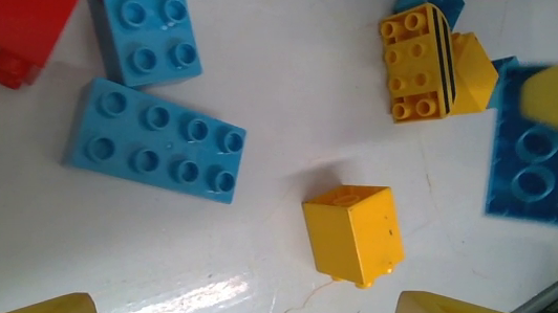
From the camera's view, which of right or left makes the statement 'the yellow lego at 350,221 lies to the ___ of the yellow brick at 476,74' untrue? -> right
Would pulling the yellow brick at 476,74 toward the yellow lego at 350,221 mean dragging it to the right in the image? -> no
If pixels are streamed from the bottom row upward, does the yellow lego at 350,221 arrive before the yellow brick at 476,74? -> yes
